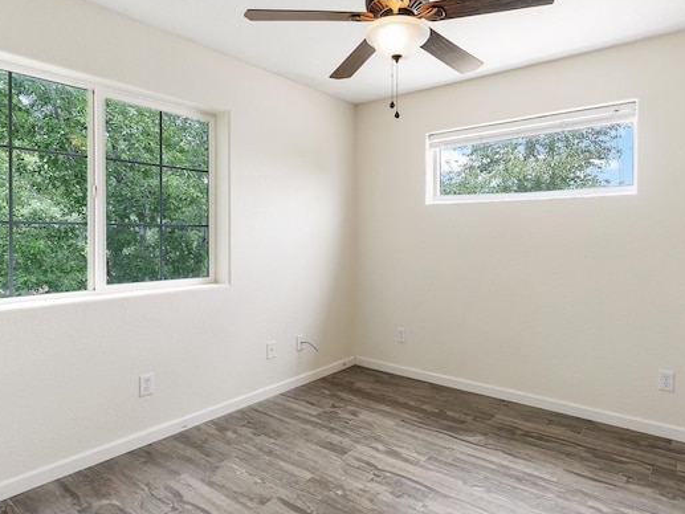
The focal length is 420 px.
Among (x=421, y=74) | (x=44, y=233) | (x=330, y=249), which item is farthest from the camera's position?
(x=330, y=249)

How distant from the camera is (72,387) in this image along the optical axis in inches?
92.2

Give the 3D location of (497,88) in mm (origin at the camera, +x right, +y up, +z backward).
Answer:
(1172, 1274, -3064)

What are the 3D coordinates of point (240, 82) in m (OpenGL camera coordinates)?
(-0.72, 1.24, -3.02)

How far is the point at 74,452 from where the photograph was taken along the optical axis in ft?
7.74

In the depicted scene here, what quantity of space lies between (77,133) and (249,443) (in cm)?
202

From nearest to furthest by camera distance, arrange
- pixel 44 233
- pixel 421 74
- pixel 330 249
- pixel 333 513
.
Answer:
pixel 333 513 → pixel 44 233 → pixel 421 74 → pixel 330 249

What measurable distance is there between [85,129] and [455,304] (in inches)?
109

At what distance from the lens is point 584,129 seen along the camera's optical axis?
110 inches

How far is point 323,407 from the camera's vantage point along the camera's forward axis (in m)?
3.12

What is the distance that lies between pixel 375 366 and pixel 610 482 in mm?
2149

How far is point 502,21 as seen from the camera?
228 centimetres

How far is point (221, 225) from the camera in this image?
10.0 feet

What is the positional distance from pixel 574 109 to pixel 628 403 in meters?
1.97

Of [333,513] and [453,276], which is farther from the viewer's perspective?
[453,276]

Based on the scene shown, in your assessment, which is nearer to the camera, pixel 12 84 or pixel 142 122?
pixel 12 84

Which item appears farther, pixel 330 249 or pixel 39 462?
pixel 330 249

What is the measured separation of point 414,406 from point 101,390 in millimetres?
1985

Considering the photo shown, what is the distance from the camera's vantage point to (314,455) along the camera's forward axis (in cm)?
245

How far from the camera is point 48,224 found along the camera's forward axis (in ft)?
7.68

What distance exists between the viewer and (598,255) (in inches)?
107

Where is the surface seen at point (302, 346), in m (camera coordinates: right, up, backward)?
(-0.32, -0.74, -3.60)

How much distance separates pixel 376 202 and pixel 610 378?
2271 mm
